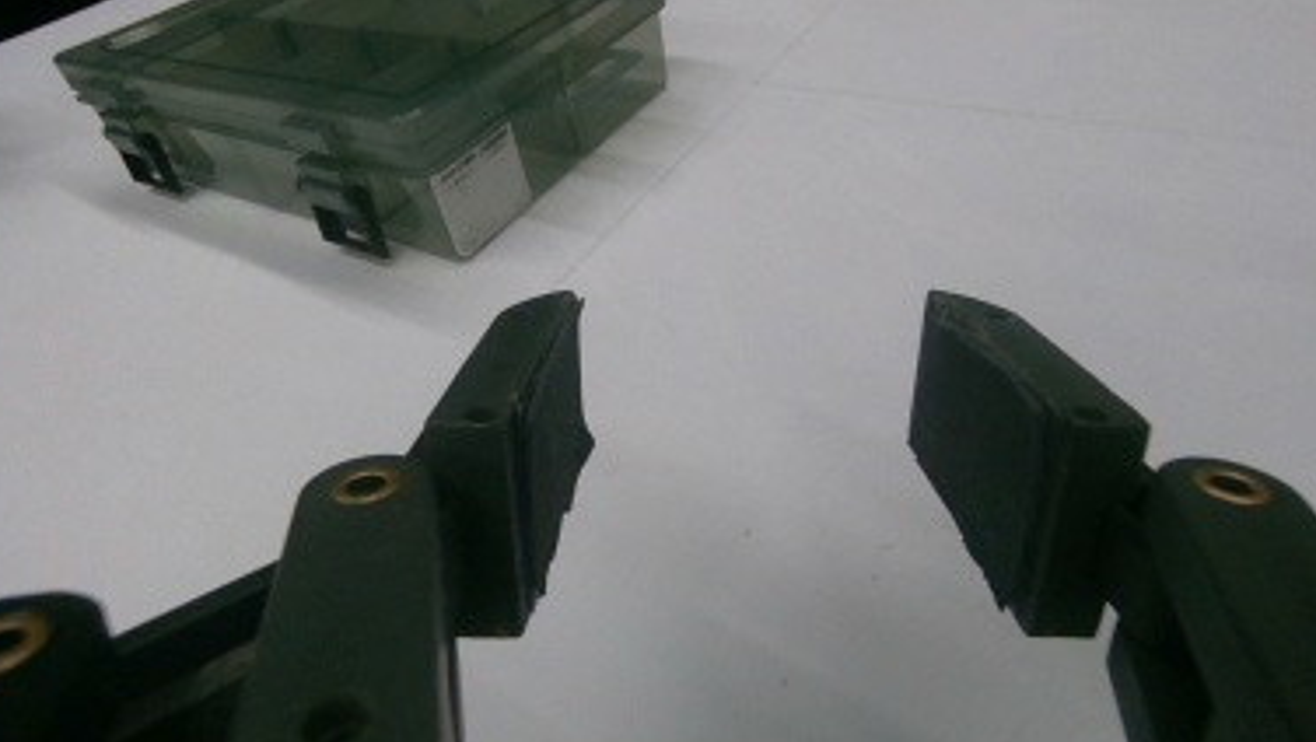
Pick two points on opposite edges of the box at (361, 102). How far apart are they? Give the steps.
True size ≈ 20.9 cm
Edge pixels: (73, 90), (633, 114)
Size in the image = √((633 - 73)² + (114 - 90)²) = 561 px
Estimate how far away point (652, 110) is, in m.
0.295
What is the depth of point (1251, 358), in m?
0.160
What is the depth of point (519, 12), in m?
0.285
